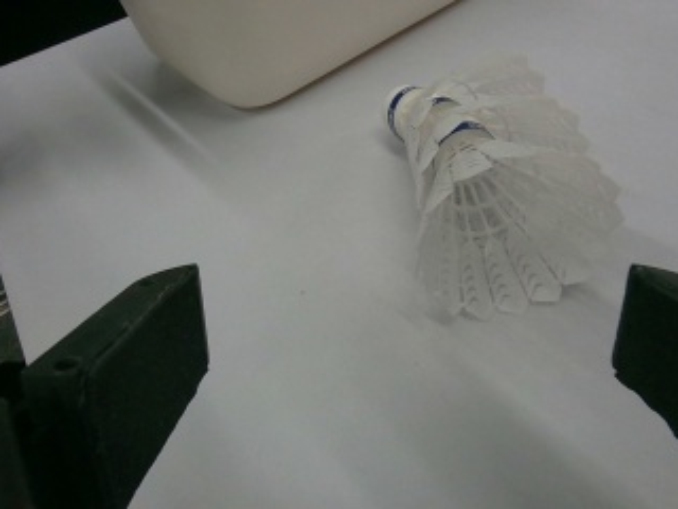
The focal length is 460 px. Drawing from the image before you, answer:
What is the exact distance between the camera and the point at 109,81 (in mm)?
359

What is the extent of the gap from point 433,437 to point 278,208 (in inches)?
4.99

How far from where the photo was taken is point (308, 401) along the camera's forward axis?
0.501ft

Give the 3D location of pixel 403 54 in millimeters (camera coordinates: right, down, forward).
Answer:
(42, -129, 295)

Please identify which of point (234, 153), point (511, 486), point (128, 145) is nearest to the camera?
point (511, 486)

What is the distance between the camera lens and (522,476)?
0.123m

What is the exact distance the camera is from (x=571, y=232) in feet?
0.559

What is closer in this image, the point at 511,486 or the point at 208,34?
the point at 511,486

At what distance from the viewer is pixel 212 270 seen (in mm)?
203

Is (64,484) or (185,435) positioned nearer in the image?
(64,484)

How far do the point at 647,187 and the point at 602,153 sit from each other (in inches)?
1.05

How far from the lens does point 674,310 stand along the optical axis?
0.075 meters

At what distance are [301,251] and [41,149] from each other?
0.221 meters

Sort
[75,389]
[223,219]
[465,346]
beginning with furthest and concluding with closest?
[223,219] → [465,346] → [75,389]

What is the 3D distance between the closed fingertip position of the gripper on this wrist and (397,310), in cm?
5.8

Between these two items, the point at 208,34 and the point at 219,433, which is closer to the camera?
the point at 219,433

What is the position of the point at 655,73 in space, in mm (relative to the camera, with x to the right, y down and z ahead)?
(164, -94, 227)

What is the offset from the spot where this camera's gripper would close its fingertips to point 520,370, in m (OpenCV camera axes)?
(0.042, 0.030, 0.031)

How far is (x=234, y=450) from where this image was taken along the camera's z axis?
14.8 centimetres

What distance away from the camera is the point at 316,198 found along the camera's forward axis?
0.219 m

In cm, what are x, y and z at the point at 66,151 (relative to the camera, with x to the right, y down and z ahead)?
(-17.1, -6.5, 30.1)

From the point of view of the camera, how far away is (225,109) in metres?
0.293

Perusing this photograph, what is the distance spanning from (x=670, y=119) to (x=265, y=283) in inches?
7.75

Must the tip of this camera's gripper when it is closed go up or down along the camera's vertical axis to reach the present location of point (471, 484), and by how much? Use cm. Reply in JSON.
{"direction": "down", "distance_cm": 5.7}

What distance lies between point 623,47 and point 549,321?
19.1 cm

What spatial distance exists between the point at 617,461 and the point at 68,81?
0.430 meters

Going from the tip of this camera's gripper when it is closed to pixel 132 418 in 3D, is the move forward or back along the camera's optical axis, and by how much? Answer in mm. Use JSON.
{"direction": "back", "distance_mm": 41}
